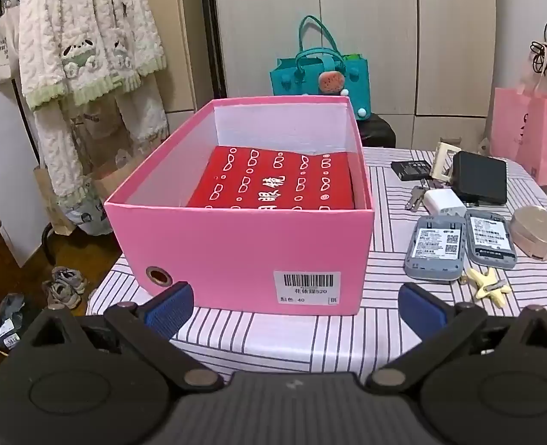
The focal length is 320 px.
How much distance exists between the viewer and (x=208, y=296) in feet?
0.899

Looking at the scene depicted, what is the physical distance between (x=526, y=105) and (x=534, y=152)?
172 mm

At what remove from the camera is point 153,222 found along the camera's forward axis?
23.1 centimetres

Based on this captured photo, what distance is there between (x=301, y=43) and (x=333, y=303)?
1.001 meters

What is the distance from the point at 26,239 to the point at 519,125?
2135 mm

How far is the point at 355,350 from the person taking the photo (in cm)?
23.7

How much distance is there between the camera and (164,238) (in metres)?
0.238

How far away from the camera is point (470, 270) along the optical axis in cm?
26.6

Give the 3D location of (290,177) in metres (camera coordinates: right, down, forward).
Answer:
(0.022, -0.060, 0.421)

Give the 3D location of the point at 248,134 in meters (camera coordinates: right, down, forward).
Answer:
(-0.039, -0.135, 0.478)

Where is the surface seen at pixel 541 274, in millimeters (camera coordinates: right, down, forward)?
(298, 63, 262)

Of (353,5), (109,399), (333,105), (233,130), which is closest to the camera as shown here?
(109,399)

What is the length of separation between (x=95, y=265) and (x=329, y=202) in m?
1.392

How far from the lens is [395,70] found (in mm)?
1023

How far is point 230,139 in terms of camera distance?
48.8 cm

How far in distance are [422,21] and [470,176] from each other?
0.895 m

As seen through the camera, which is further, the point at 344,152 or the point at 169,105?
the point at 169,105

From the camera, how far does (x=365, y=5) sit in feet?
2.918

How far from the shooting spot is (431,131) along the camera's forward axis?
115.4 cm

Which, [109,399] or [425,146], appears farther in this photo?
[425,146]

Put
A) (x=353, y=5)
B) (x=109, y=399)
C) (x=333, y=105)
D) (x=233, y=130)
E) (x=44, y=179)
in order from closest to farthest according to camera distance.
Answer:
(x=109, y=399), (x=333, y=105), (x=233, y=130), (x=353, y=5), (x=44, y=179)

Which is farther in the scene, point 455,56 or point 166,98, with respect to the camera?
point 166,98

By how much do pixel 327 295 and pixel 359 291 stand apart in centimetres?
2.6
